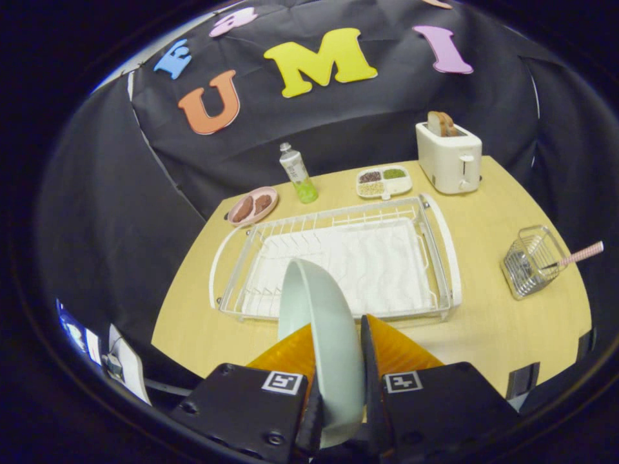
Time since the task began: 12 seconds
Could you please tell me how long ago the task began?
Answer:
12 seconds ago.
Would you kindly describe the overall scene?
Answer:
A gripper holds a pale dish over a light wooden table with a white dish rack in the middle. Around the rack are a toaster with bread, a bottle, a wire basket, a sectioned tray and a pink plate with brown items on it. Dark fabric hangs behind the table, decorated with colourful letters.
Find the depth of the point at x=367, y=149. (in cm) A rough figure will do. Digits only.
Answer:
74
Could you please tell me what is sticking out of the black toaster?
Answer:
The toaster is actually white, and it has bread sticking out of the top.
i need the depth for the point at x=475, y=302
(in cm) A rough figure will do. Digits only.
Answer:
24
Between the desk @ x=496, y=335 and the point at x=456, y=252, which is further from where the shot was taken?
Answer:
point at x=456, y=252
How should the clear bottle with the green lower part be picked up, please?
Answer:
Grip its sides gently, keeping it upright.
